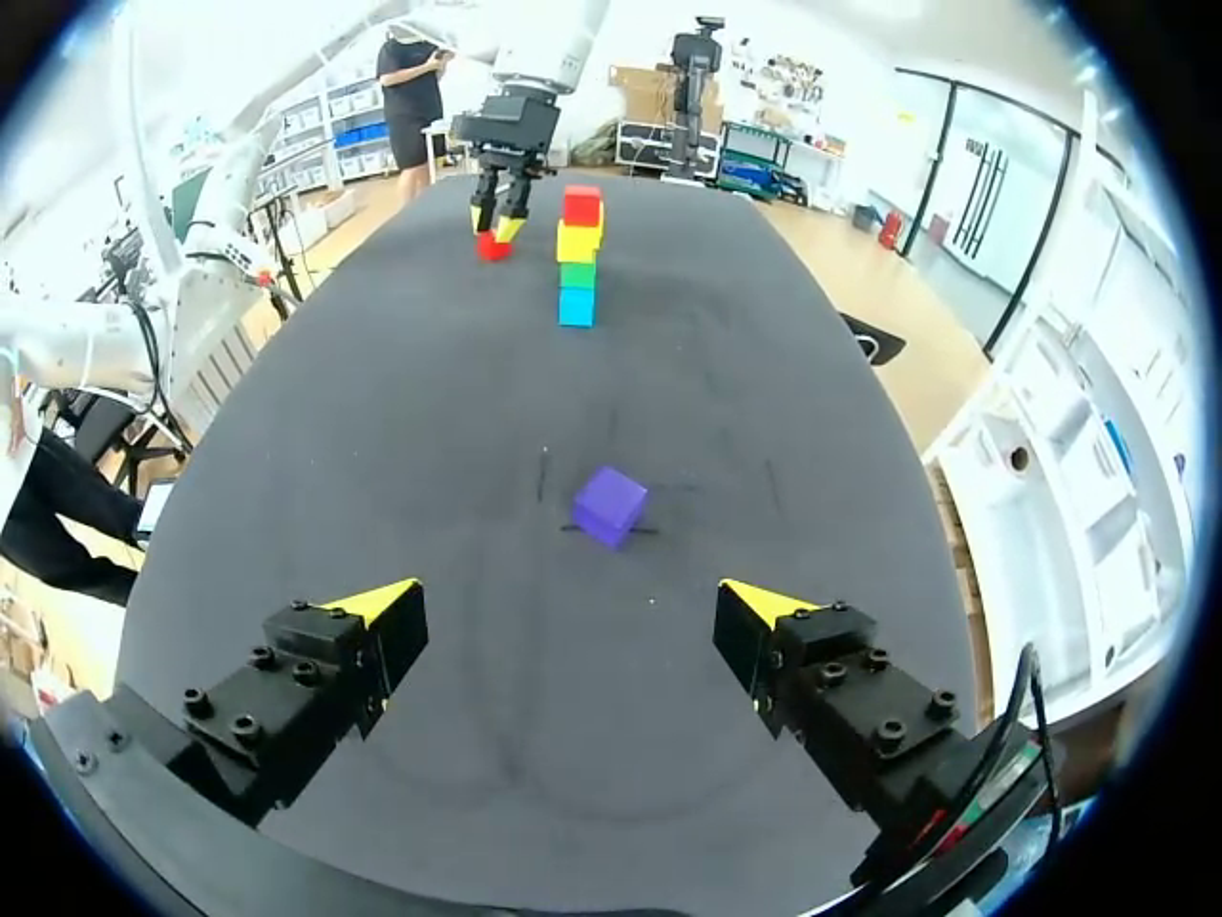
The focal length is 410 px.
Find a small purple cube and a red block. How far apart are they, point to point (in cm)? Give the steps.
Small purple cube: at (608, 505), depth ≈ 21.2 cm
Red block: at (583, 199), depth ≈ 28.7 cm
Gap in the image plane ≈ 23.4 cm
Depth gap = 28.7 - 21.2 = 7.5 cm
Distance = sqrt(gap in the image plane^2 + depth gap^2) = sqrt(23.4^2 + 7.5^2) = 24.6 cm
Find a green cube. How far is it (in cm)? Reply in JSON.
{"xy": [575, 276], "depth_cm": 32.9}
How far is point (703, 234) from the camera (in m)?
0.525
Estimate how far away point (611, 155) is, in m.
3.172
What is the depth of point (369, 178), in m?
3.502
